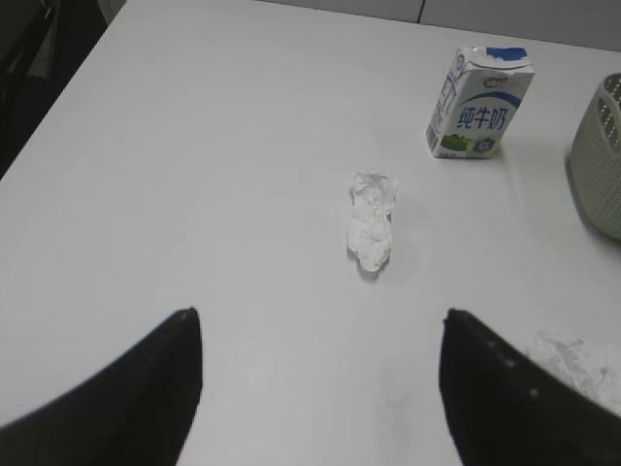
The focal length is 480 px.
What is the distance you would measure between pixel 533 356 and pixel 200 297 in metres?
0.245

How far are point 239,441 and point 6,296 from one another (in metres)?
0.204

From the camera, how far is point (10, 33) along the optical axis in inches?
26.20

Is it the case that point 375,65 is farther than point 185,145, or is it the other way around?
point 375,65

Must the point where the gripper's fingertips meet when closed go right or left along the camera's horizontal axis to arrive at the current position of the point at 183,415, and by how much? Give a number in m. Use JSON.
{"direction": "left", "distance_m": 0.030}

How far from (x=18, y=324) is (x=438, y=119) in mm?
403

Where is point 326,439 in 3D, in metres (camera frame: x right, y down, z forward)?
(0.010, 0.144, 0.312)

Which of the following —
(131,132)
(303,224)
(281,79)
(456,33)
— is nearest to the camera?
(303,224)

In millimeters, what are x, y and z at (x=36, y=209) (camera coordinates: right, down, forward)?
(-232, -7, 408)

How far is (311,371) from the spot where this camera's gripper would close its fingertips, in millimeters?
232

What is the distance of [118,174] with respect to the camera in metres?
0.440

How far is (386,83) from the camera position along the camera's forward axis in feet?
1.862

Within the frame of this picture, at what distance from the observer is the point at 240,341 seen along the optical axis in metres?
0.349

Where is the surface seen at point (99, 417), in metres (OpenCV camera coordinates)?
(-0.032, 0.030, 0.072)

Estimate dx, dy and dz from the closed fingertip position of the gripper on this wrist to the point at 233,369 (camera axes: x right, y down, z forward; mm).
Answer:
(-56, 75, 215)

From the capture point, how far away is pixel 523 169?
488 mm

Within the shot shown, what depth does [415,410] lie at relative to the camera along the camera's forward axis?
329mm

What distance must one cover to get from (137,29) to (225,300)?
40.1 cm

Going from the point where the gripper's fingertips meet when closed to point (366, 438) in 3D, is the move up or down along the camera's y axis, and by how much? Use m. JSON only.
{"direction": "down", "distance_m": 0.113}

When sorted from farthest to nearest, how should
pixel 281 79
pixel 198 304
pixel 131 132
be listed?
pixel 281 79 → pixel 131 132 → pixel 198 304

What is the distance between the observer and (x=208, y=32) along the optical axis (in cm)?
60.5

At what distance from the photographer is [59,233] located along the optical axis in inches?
15.54

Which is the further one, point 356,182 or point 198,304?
point 356,182

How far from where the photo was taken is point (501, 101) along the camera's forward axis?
1.460 feet

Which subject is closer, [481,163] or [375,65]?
[481,163]

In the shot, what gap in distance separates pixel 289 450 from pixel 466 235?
0.773 feet

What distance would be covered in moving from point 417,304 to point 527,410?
12.21 inches
